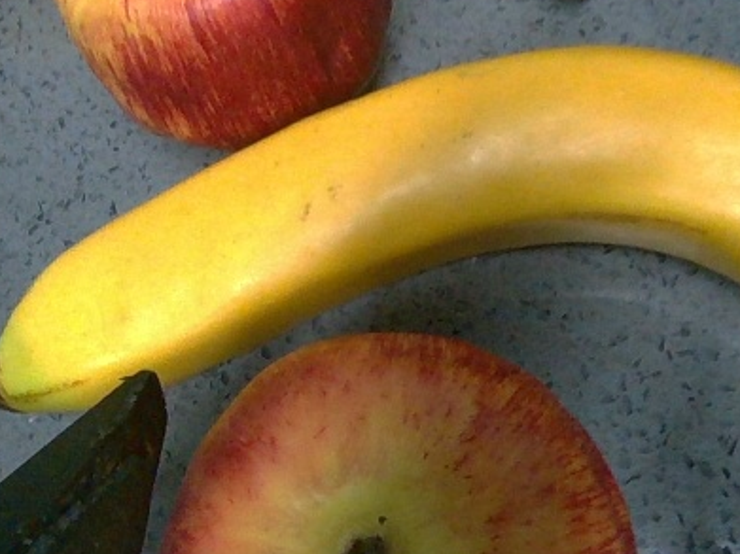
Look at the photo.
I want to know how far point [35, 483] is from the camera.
7.8 cm
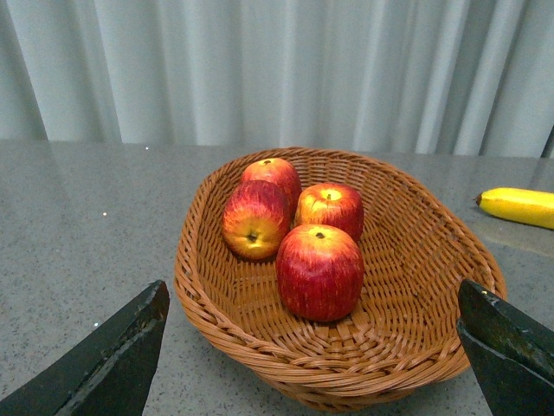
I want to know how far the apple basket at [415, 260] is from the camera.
31.9 cm
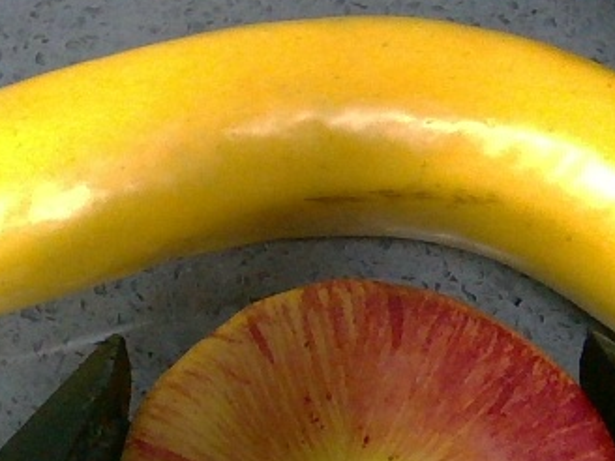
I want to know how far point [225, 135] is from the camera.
12.1 cm
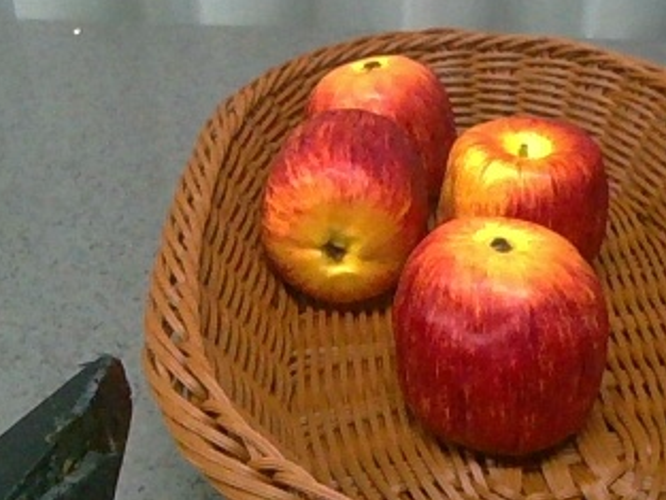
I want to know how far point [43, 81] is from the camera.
57.0 cm
